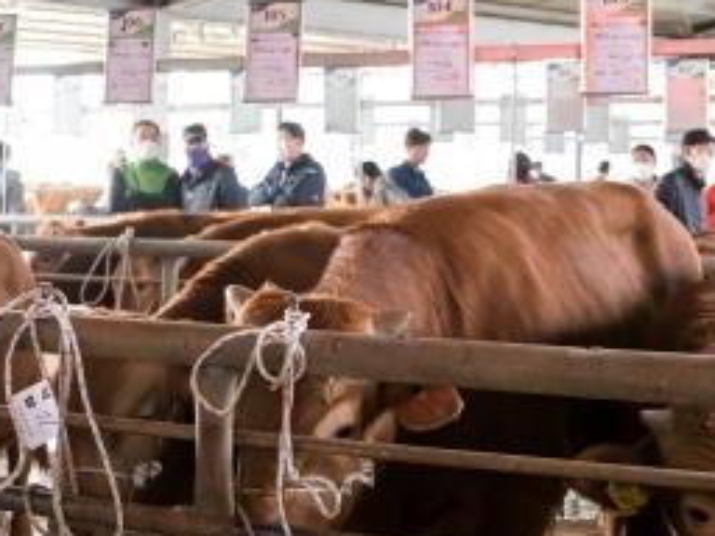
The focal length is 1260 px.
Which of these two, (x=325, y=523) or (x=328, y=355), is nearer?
(x=328, y=355)

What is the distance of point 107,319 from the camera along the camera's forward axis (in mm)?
3009

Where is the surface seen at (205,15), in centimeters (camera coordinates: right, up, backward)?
(-187, 311, -1524)

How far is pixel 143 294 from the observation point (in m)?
8.61

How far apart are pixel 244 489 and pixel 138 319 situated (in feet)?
1.54

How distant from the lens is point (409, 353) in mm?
2632

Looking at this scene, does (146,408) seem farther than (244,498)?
Yes

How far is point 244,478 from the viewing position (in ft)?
9.73

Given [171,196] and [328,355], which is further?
[171,196]

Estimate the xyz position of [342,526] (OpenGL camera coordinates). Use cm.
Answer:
(-6, -83, -413)

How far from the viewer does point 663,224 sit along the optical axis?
540 cm

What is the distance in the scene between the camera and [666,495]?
3.53 metres

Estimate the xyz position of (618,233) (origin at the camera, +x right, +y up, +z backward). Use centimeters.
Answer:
(104, 15, -519)

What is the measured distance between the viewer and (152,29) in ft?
42.5

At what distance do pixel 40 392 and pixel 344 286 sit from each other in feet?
4.17

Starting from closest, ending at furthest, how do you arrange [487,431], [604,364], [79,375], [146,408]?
1. [604,364]
2. [79,375]
3. [487,431]
4. [146,408]

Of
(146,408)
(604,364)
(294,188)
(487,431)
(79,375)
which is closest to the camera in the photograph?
(604,364)

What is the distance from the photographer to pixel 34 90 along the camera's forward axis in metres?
33.1

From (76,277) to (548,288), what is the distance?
3898mm

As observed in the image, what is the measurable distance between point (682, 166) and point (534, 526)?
719cm

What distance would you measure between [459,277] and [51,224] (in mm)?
9372

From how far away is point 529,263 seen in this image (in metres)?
4.59

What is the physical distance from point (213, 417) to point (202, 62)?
31.7 ft
